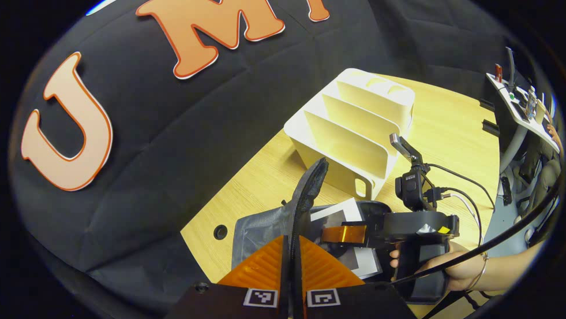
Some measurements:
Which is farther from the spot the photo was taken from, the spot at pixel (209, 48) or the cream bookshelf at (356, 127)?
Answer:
The cream bookshelf at (356, 127).
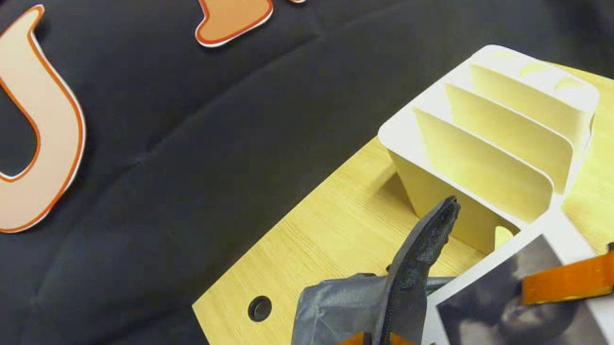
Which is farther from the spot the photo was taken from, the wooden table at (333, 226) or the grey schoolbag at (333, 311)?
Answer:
The wooden table.
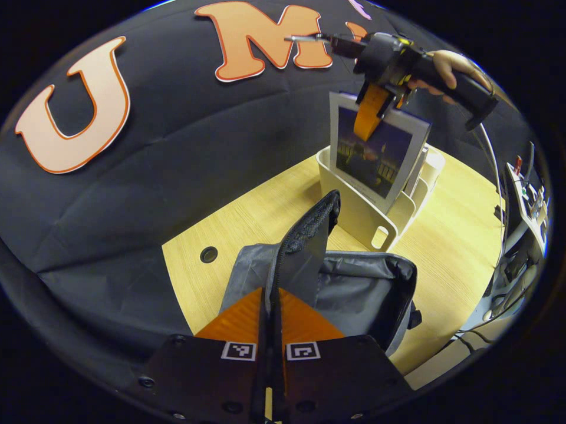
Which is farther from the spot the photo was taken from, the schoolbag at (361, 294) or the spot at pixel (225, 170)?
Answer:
The spot at pixel (225, 170).
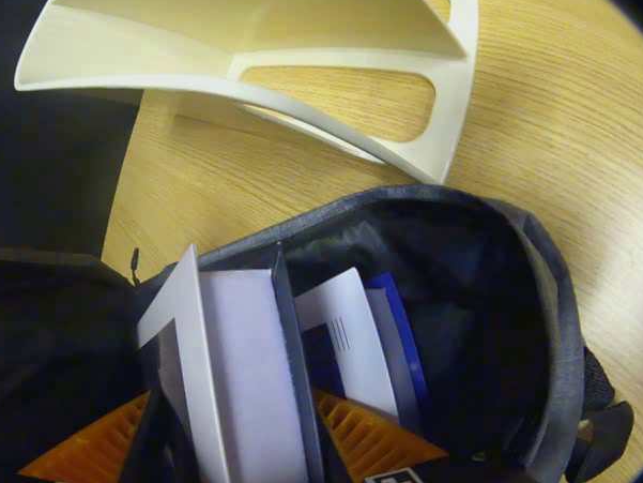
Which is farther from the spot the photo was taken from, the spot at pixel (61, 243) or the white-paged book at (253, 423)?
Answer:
The spot at pixel (61, 243).
